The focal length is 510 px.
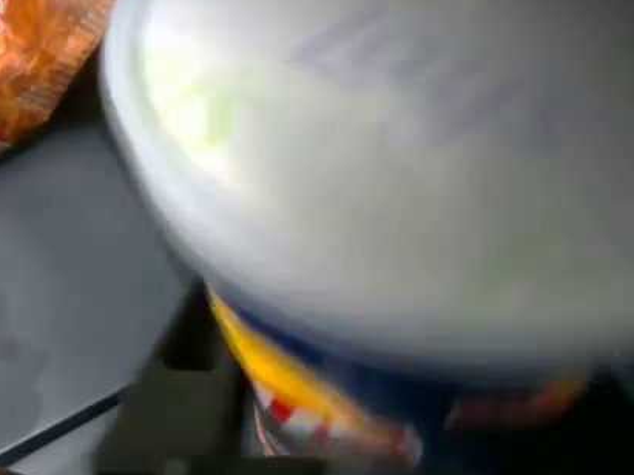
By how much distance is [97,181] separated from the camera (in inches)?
12.11

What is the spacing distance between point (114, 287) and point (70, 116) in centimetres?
14.1

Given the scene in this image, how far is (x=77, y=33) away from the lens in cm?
27.8

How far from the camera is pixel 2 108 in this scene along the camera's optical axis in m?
0.30

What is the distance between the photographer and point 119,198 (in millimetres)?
300

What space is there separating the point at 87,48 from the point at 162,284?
0.466 feet

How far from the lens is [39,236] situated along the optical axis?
28.4cm

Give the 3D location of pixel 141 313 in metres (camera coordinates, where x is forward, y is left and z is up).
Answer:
(0.258, 0.089, -0.039)

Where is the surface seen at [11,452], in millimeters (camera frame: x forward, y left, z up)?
(219, 133, -94)

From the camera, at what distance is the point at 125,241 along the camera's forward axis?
0.927ft

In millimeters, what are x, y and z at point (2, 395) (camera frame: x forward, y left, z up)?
(233, 145, -73)

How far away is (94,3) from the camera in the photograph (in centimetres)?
26.8

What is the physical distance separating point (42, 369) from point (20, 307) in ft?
0.13

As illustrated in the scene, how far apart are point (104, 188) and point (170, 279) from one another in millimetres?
80

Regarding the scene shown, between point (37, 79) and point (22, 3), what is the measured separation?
43mm

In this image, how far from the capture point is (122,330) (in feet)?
0.83

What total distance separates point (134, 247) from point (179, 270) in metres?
0.03

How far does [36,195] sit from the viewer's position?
30.0 centimetres
